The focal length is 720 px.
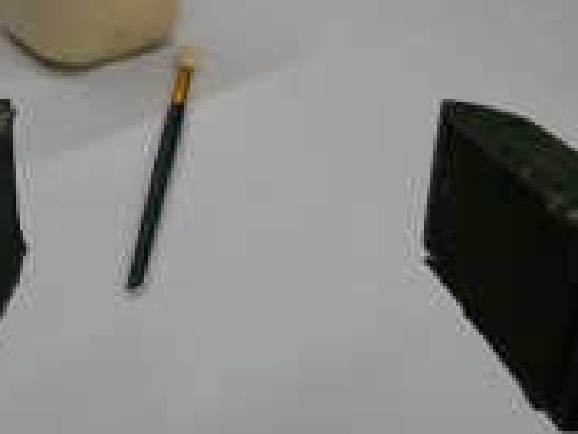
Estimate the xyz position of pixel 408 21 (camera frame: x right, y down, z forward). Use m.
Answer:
(0.071, -0.118, 0.434)

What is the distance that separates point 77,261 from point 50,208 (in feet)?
0.098

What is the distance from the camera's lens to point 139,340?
0.223m

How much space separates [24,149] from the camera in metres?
0.283

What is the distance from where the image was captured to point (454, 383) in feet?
0.766

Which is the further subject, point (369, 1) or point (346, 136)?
point (369, 1)

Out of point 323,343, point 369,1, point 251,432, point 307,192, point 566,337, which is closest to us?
point 566,337

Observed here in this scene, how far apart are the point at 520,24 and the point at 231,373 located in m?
0.323

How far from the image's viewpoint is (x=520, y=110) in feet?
1.210

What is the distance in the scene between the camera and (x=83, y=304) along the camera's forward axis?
0.229 meters

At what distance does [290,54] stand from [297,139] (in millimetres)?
79

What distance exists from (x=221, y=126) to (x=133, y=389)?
0.143 meters

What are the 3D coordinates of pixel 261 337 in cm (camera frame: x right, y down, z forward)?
(-1.0, 3.8, 23.2)

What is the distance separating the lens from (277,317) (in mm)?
240

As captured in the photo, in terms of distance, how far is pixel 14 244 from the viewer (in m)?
0.095

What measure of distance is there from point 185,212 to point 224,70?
11.3cm

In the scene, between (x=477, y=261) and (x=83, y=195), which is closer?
(x=477, y=261)

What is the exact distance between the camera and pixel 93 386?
0.207 metres

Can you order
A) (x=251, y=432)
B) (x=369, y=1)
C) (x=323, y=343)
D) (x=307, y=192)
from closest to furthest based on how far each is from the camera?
(x=251, y=432) → (x=323, y=343) → (x=307, y=192) → (x=369, y=1)

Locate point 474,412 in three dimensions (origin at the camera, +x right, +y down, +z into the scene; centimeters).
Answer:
(5.3, 5.7, 22.7)

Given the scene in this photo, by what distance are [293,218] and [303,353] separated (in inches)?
2.52

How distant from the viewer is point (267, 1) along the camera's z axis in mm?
426

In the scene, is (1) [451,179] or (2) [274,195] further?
(2) [274,195]
